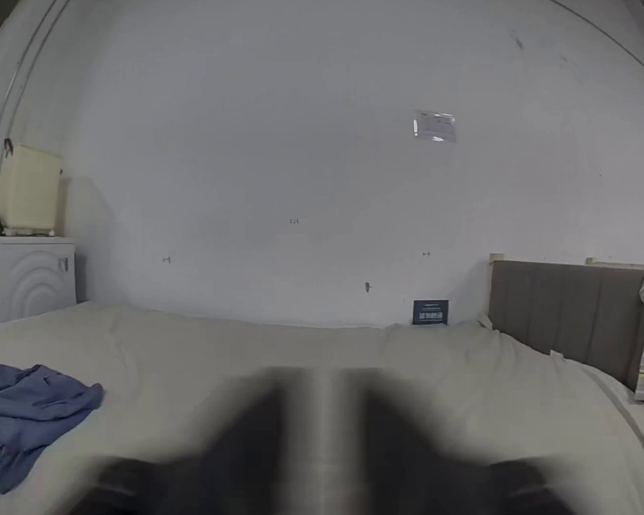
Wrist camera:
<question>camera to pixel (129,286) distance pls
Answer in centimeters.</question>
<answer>Relative to the camera, pixel (129,286) sits at a depth of 126.4 centimeters.</answer>
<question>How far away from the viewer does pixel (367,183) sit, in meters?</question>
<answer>Relative to the camera, pixel (367,183) sits at a depth of 1.220 meters.</answer>
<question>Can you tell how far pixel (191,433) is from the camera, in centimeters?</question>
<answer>The depth of pixel (191,433) is 39.2 centimeters.</answer>
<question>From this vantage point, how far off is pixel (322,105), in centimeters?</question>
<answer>The range from the camera to pixel (322,105) is 121.6 centimeters.</answer>
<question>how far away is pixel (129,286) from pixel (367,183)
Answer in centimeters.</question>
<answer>The estimated distance from pixel (129,286) to pixel (367,183) is 135.3 centimeters.</answer>
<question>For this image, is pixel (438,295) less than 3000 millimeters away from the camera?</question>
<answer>Yes</answer>
